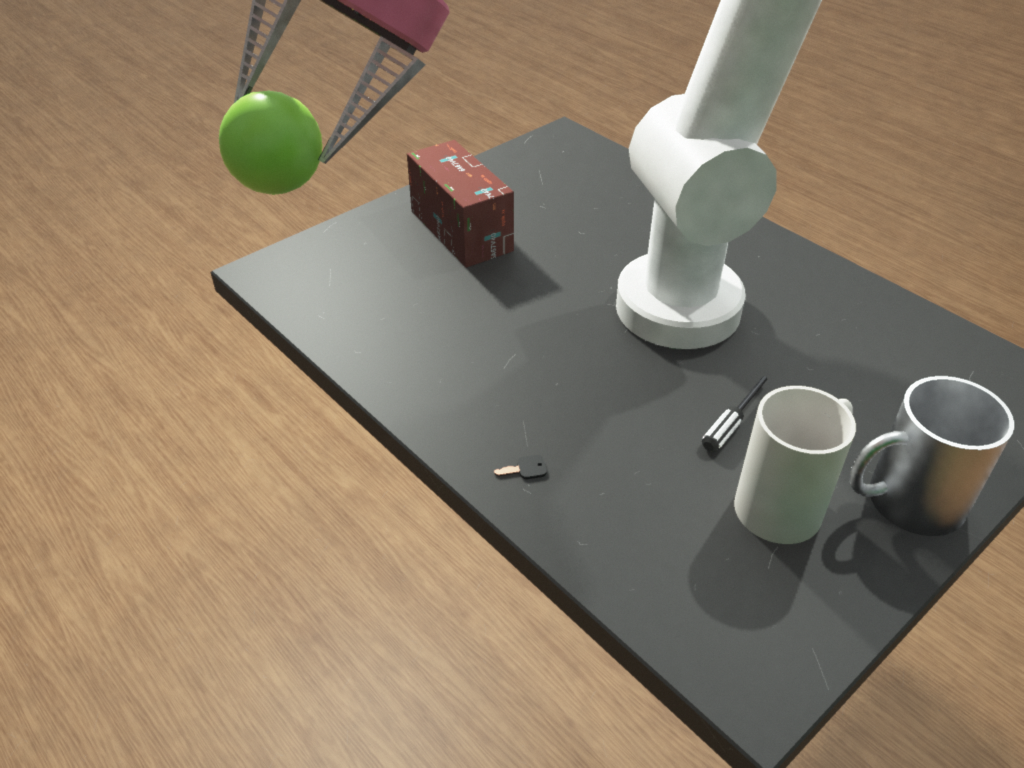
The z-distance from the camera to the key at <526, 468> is 79.9 centimeters.
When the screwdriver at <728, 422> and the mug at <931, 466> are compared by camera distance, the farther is the screwdriver.
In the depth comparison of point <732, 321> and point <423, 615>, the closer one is point <732, 321>.
